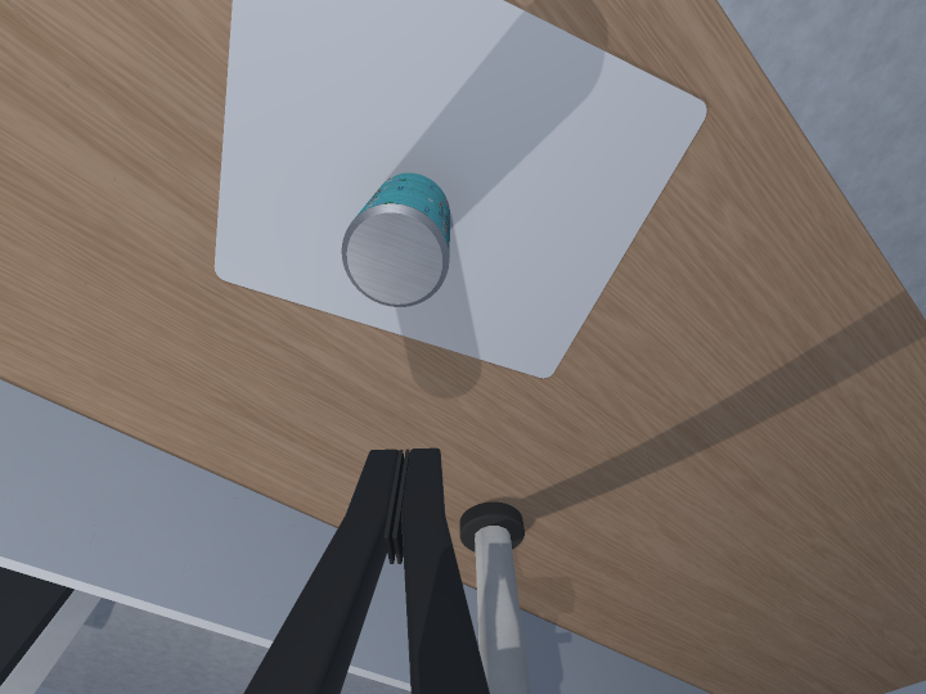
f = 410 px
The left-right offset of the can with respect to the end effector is 19 mm to the left.
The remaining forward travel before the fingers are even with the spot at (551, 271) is 277 mm.
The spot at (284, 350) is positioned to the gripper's left.
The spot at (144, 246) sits 381 mm from the gripper's fingertips.
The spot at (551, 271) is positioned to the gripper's right.
